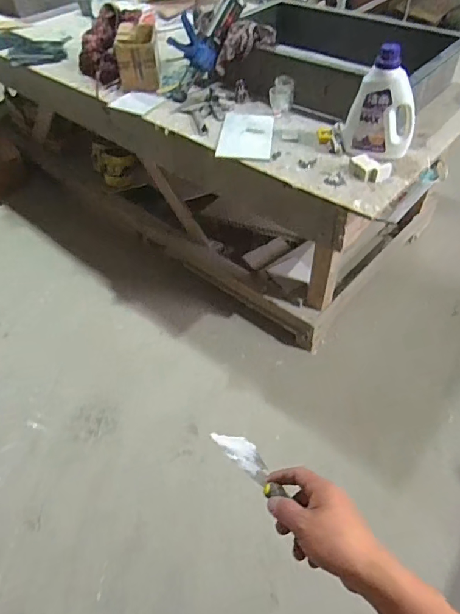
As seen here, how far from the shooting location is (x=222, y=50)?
4.864 feet

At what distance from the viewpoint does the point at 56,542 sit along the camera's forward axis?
1346 millimetres

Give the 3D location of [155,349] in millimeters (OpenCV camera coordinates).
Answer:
(-310, 178, 1824)

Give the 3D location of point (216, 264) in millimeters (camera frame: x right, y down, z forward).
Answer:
(-62, -192, 1990)

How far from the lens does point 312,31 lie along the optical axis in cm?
188.6

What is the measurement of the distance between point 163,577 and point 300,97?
161.0cm

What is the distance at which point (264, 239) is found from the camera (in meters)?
2.061

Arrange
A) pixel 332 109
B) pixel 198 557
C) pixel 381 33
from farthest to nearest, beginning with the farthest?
pixel 381 33 → pixel 332 109 → pixel 198 557

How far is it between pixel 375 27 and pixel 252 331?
1298 mm

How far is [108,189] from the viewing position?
94.61 inches

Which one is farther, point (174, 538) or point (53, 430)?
point (53, 430)

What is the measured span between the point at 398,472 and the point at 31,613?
48.06 inches

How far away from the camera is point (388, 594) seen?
0.381m

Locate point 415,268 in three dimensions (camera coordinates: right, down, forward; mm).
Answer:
(837, -175, 1982)

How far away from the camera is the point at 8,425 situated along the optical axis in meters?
1.589

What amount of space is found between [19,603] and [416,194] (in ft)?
6.961

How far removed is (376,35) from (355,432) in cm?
155.6

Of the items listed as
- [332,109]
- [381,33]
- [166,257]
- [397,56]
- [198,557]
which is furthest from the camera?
[166,257]

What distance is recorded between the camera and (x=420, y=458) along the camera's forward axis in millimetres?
1546

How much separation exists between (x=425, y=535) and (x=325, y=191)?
112.9 cm

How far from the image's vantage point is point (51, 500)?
1435 millimetres

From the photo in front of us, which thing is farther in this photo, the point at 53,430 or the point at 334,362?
the point at 334,362

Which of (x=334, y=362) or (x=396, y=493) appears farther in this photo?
(x=334, y=362)
